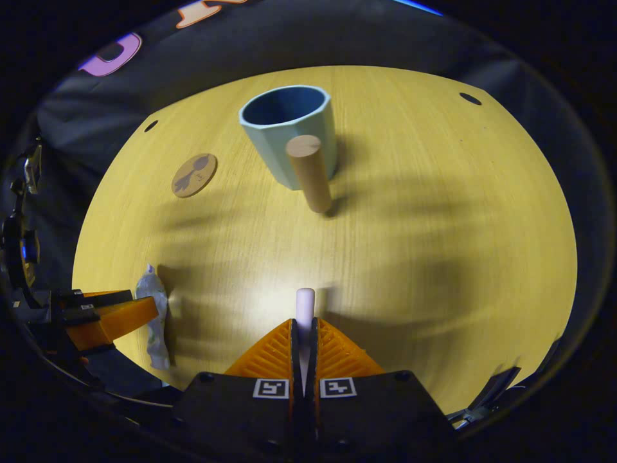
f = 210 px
Q1. Which has the larger distance to the camera, the spot at 274,96 or the spot at 299,152?
A1. The spot at 274,96 is the farther one.

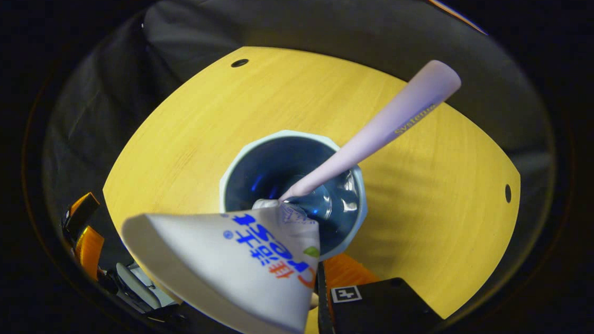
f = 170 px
Q2. Which has the larger distance to the camera, the spot at 374,250 or the spot at 312,94?
A2. The spot at 312,94 is the farther one.

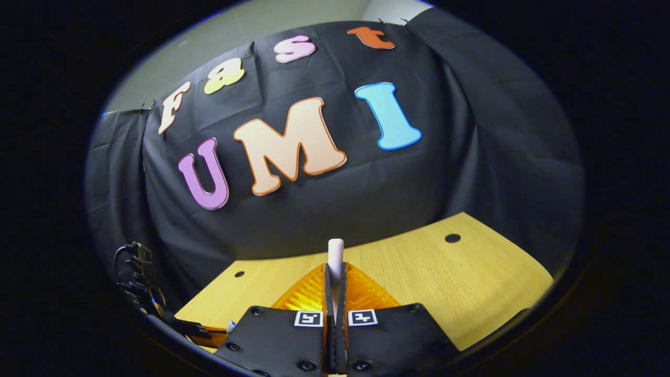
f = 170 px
Q3. Which has the larger distance to the camera, the spot at 423,127 or the spot at 281,247?
A3. The spot at 281,247 is the farther one.

